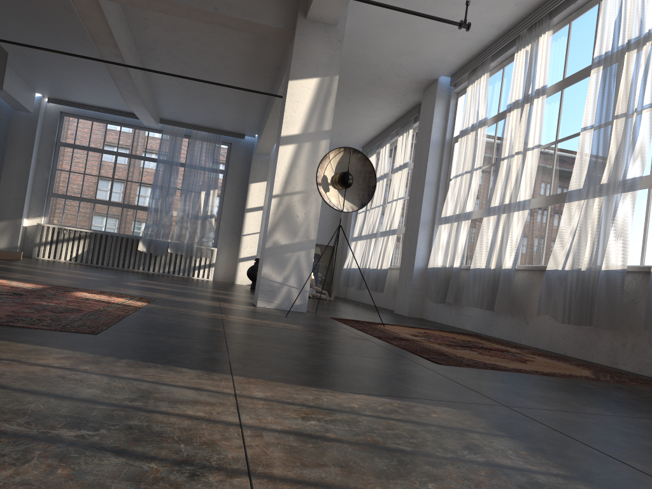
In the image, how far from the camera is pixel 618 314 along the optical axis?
458cm

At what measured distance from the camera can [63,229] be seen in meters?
14.0

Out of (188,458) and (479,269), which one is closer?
(188,458)

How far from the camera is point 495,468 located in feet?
4.66

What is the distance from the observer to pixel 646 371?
14.5 feet

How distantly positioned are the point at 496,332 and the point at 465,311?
0.94 metres

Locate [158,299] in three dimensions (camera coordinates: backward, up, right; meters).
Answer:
(-5.61, -0.43, -1.90)

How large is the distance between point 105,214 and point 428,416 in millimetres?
14233

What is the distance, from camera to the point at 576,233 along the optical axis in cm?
528

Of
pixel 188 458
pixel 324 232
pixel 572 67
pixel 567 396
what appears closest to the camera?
pixel 188 458

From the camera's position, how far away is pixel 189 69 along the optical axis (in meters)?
10.5

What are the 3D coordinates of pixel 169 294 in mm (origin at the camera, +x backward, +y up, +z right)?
(-6633, -443, -2128)

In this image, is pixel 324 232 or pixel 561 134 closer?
pixel 561 134

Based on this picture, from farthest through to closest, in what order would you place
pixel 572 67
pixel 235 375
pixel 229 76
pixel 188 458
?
pixel 229 76 > pixel 572 67 > pixel 235 375 > pixel 188 458

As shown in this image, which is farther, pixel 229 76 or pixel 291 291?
pixel 229 76

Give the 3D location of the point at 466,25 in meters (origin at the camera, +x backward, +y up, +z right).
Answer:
(-6.13, 2.51, 1.26)

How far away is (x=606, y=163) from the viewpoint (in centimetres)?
524

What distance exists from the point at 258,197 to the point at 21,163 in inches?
225

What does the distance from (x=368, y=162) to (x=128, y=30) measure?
5.25m

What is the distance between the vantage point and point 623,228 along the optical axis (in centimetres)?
470

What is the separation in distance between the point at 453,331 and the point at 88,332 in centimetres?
485

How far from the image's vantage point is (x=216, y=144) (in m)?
14.9

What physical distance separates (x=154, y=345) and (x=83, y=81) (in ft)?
37.7
